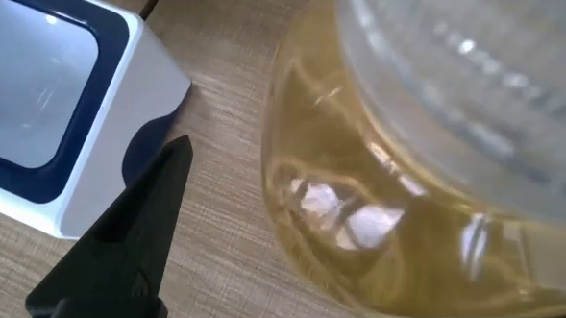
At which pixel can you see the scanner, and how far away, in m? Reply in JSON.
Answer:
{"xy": [48, 133], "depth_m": 0.135}

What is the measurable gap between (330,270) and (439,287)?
6.1cm

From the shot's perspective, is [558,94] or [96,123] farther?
[558,94]

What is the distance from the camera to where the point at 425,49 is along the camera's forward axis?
0.690ft

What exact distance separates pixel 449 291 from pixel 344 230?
0.066m

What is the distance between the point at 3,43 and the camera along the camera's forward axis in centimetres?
14.0

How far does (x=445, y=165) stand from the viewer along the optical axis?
19.7 cm

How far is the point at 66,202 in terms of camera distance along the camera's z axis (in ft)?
0.444

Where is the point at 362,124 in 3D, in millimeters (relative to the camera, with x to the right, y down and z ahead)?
(50, -21, 194)

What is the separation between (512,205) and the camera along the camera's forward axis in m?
0.190

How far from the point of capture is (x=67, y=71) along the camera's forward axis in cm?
13.8

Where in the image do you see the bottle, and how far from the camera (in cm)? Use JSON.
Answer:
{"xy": [395, 209], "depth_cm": 17.8}

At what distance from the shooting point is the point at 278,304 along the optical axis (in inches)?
6.79

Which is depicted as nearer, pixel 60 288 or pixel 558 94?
pixel 60 288

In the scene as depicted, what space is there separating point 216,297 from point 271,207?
5.7 cm

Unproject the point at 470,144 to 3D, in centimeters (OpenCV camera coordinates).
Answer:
(12.2, -0.9, 20.2)

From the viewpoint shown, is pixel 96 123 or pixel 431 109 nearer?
pixel 96 123

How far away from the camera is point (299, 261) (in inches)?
6.89

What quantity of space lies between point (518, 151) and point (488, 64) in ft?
0.201
